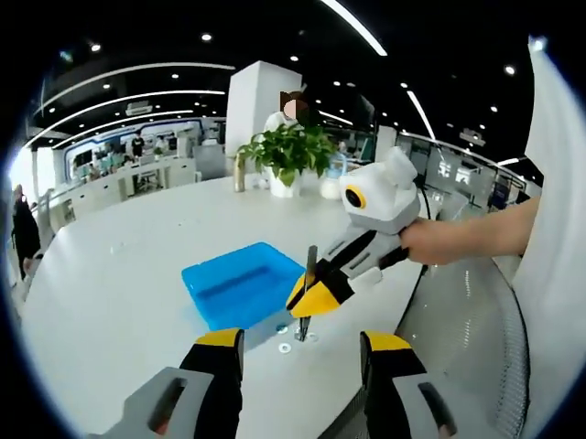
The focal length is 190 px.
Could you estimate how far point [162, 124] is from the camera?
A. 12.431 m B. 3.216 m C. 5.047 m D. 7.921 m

B

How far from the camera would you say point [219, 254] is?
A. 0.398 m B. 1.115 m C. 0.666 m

A

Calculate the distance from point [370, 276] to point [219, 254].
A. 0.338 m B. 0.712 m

A

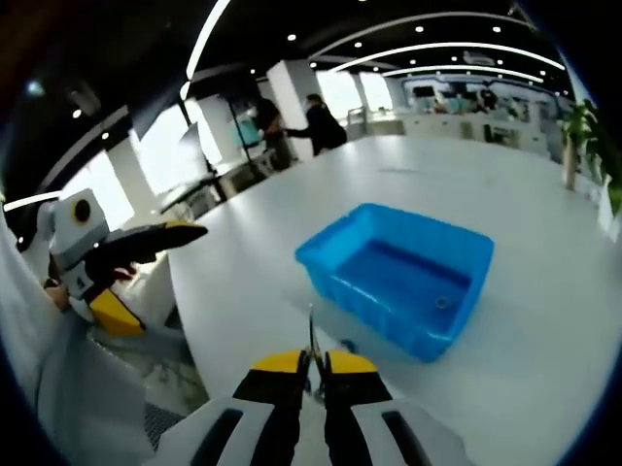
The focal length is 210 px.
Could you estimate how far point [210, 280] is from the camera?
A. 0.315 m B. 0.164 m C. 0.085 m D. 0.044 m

A

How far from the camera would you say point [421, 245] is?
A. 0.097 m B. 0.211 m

B

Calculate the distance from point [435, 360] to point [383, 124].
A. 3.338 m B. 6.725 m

A

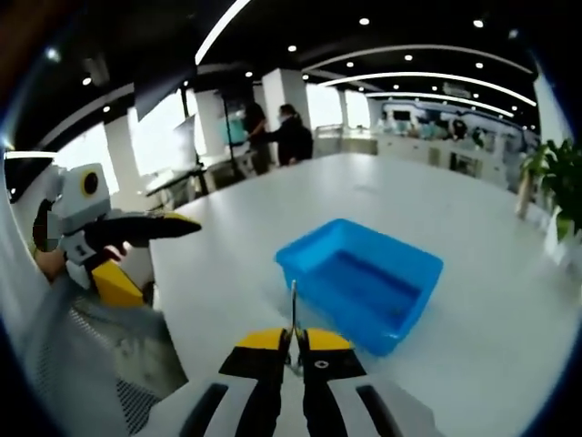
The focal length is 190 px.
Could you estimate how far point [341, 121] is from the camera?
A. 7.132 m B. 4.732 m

B

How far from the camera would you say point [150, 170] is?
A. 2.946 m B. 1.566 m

A

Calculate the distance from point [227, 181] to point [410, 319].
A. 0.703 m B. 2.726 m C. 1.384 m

B

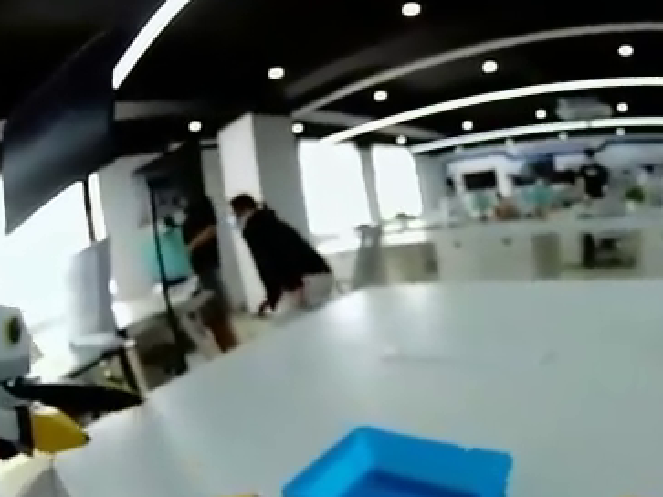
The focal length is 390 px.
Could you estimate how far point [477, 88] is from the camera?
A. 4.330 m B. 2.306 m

A

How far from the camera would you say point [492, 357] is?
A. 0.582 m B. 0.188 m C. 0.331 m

A

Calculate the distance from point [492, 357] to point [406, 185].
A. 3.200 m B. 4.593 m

B

